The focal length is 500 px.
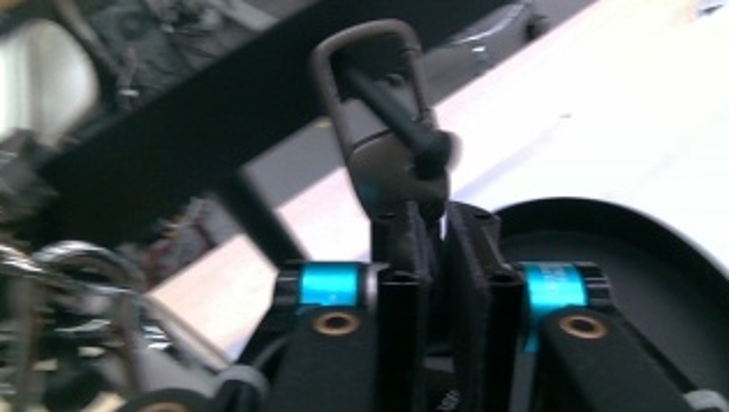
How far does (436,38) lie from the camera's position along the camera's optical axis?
0.115 meters

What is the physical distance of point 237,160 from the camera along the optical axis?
109 mm

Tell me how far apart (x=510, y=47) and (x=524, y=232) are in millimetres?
1166

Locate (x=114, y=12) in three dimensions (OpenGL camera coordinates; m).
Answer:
(-0.630, 0.488, -1.301)

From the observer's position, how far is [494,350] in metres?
0.080

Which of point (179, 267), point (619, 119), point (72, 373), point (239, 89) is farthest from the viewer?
point (179, 267)

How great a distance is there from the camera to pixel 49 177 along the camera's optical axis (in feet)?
0.299

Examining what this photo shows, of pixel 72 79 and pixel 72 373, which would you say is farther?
pixel 72 79

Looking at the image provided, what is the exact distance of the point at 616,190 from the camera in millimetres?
273

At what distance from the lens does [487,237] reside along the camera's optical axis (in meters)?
0.093

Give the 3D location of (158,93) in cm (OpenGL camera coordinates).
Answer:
(-3.8, 2.1, -9.5)

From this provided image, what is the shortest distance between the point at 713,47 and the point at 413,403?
343 mm

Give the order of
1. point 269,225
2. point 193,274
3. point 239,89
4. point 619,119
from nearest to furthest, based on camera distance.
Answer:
point 239,89
point 269,225
point 619,119
point 193,274

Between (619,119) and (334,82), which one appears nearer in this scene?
(334,82)

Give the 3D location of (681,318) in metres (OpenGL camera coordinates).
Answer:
(0.148, -0.052, -0.226)

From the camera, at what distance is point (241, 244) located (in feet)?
1.125

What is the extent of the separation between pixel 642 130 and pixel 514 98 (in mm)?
91

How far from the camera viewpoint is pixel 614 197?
271mm

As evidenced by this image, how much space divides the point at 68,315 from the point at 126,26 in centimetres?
146.1

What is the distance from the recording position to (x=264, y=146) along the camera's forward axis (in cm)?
11.1

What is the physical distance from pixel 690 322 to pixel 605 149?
11.0cm

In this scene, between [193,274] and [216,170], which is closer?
[216,170]

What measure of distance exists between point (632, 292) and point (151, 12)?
4.680 ft
